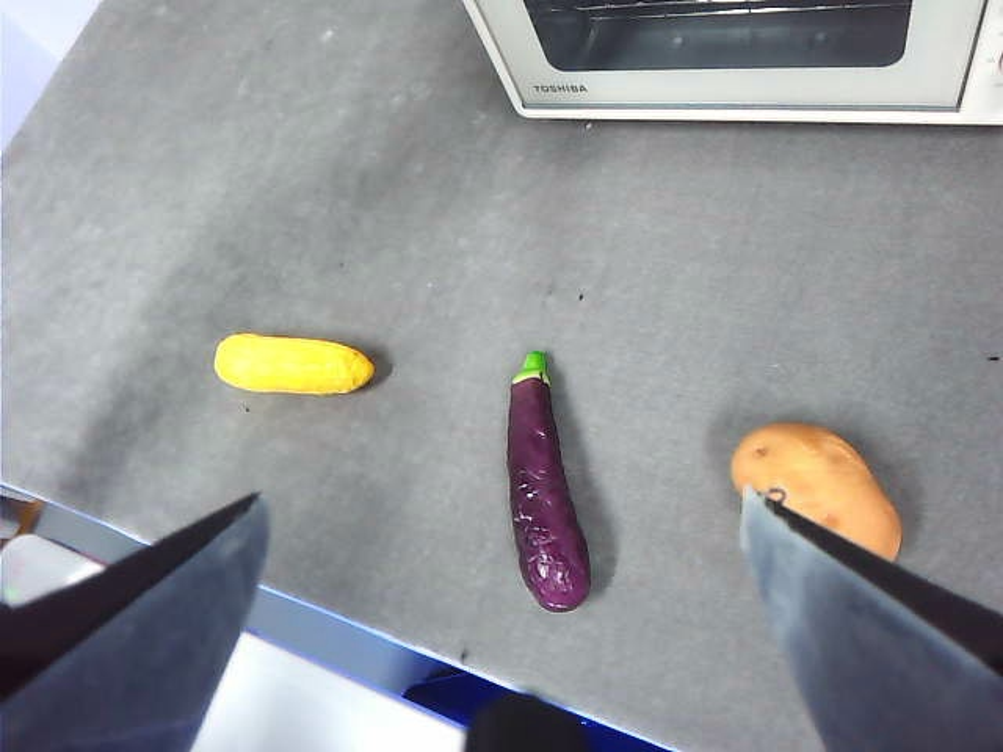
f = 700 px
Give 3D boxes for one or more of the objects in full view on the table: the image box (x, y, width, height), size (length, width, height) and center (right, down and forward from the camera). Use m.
purple eggplant: [508, 351, 83, 260]; [0.161, 0.037, 0.041]; [0.026, 0.061, 0.434] m
yellow corn: [215, 334, 160, 61]; [0.120, 0.039, 0.044]; [-0.150, -0.003, 0.529] m

